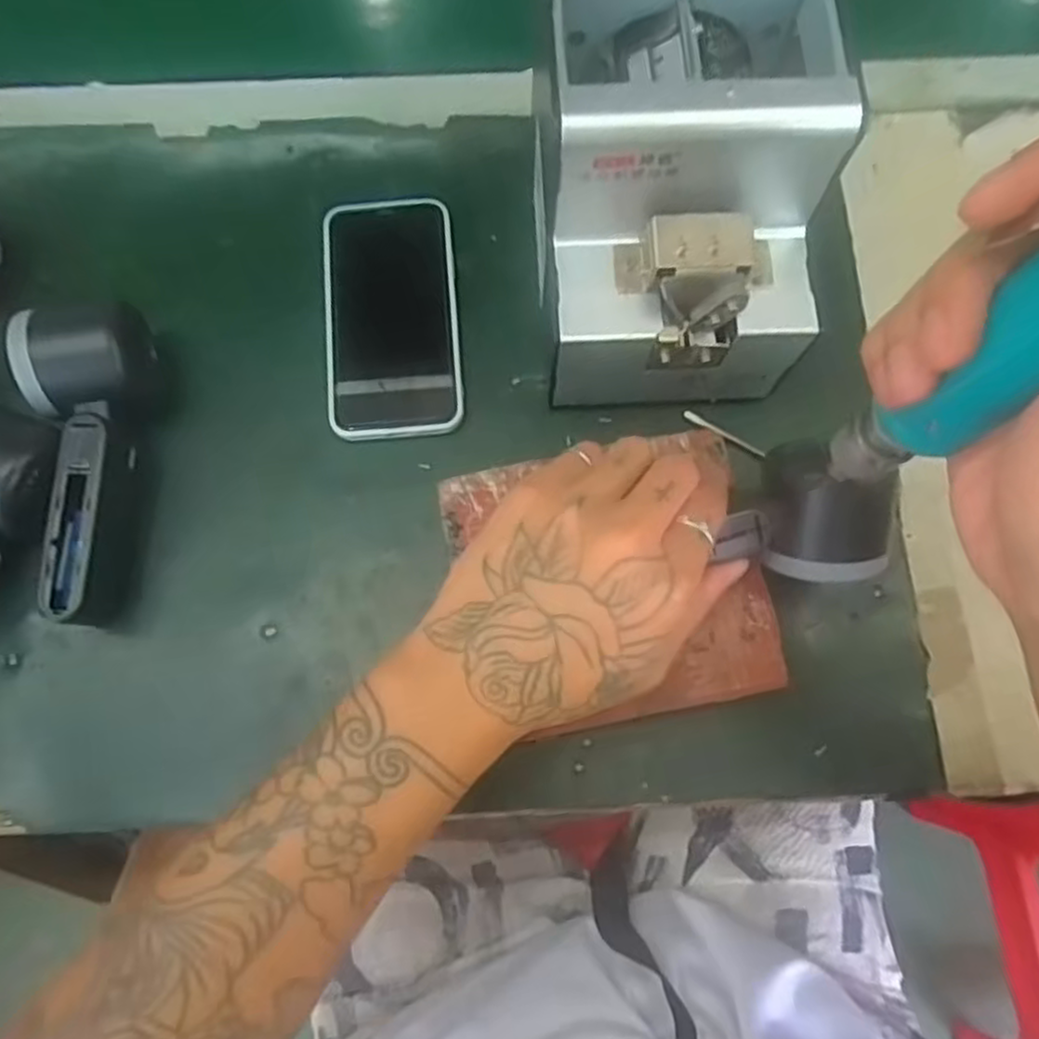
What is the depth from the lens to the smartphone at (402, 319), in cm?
42.5
